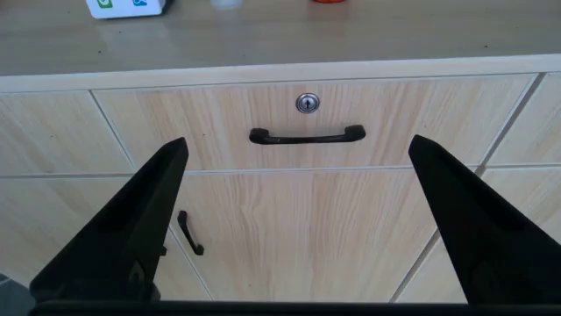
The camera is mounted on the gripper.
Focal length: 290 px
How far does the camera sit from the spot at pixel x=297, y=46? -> Depth: 12 inches.
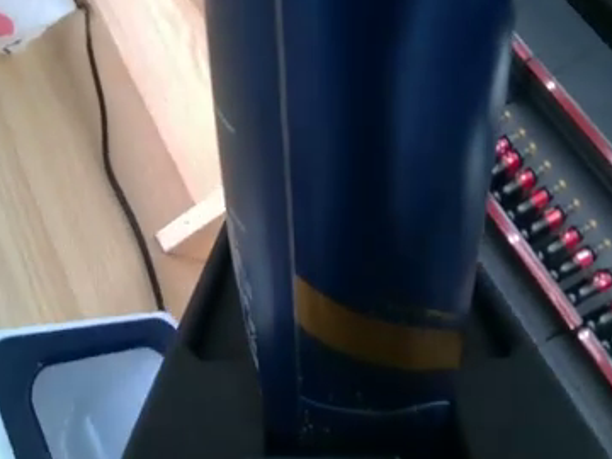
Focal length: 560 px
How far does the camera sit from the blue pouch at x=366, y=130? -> Depth: 2 inches.
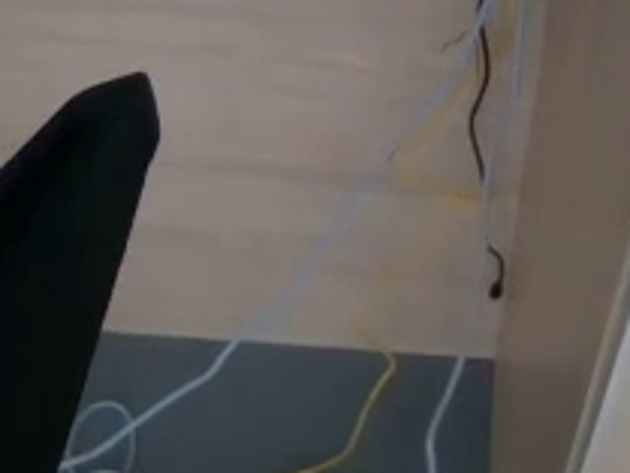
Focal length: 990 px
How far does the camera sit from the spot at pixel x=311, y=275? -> Depth: 48 inches.
